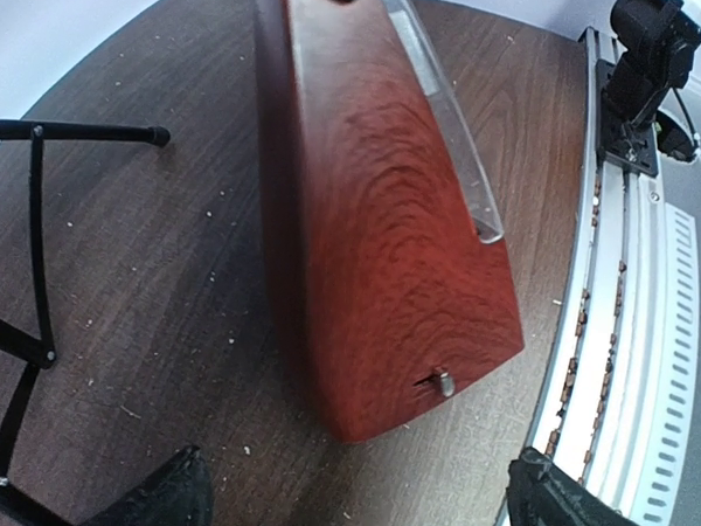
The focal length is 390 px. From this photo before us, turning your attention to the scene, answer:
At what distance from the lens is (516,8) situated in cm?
46.3

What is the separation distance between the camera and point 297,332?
0.480 feet

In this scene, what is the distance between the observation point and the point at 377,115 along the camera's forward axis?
123 mm

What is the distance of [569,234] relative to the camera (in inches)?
10.99

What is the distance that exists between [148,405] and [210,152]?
0.223 metres

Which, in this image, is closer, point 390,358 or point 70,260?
point 390,358

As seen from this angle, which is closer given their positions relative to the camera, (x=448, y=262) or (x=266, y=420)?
(x=448, y=262)

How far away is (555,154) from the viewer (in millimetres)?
320

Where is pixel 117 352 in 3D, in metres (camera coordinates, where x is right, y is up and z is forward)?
(-0.170, -0.064, 0.248)

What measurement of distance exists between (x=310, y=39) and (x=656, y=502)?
323 millimetres

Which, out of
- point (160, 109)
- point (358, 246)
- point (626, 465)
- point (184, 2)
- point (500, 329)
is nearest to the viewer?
point (358, 246)

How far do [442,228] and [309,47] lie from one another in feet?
0.260

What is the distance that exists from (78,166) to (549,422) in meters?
0.483

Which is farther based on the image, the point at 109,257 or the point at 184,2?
the point at 184,2

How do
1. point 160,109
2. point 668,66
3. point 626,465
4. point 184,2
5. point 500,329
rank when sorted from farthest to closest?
1. point 184,2
2. point 160,109
3. point 668,66
4. point 626,465
5. point 500,329

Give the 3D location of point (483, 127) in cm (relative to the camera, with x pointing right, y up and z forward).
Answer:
(12.3, 12.6, 33.7)

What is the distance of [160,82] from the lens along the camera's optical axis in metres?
0.404

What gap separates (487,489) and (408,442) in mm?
58

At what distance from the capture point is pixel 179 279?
0.900 ft

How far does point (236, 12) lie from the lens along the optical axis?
481 millimetres

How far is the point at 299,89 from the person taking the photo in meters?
0.112

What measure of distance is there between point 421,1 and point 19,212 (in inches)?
22.84

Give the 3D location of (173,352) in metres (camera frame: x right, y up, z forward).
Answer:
(-0.122, -0.061, 0.248)
